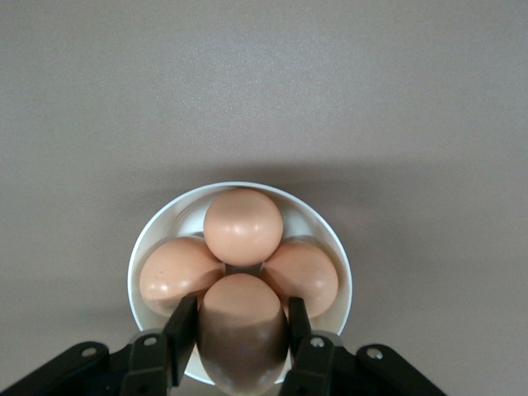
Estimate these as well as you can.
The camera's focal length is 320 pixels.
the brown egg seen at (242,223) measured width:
4.1 centimeters.
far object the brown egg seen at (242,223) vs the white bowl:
The white bowl.
